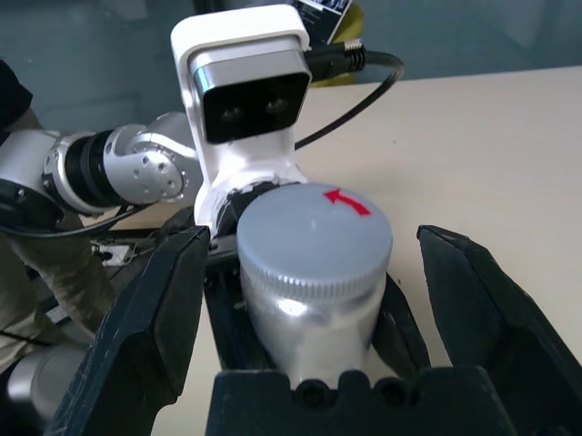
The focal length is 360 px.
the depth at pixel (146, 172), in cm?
Looks like 25 cm.

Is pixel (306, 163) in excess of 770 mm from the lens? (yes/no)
No

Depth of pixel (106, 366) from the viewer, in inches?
3 in from the camera.

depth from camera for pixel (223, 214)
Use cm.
Its depth is about 18 cm.

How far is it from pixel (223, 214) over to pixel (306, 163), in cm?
That's roughly 31 cm.

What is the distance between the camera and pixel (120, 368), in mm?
Its depth is about 71 mm.

